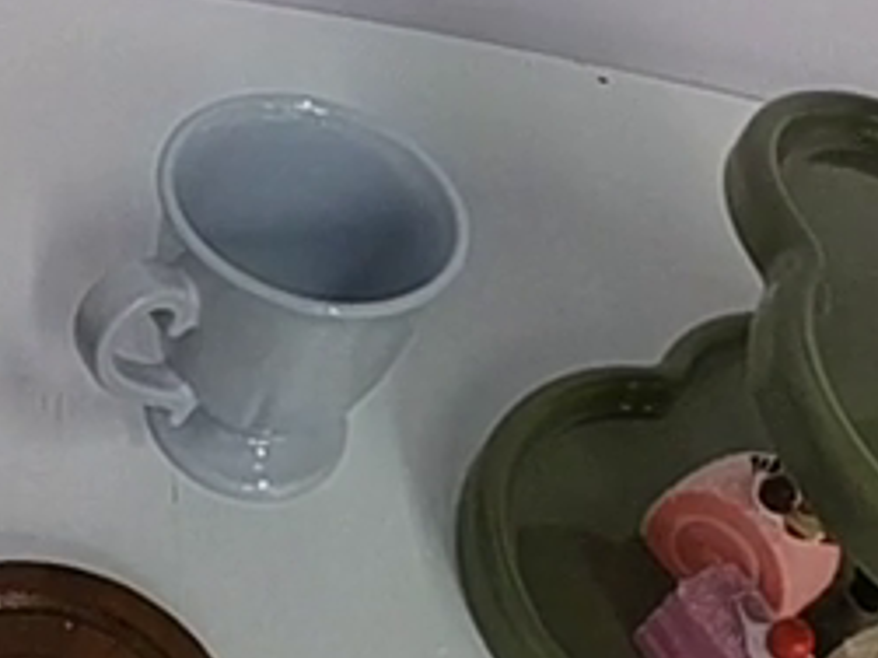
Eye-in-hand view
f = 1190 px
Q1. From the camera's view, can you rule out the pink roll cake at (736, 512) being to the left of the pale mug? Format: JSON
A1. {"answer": "yes"}

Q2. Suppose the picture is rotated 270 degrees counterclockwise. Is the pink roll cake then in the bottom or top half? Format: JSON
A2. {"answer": "bottom"}

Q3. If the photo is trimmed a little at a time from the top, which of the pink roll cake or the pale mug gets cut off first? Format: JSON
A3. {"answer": "the pale mug"}

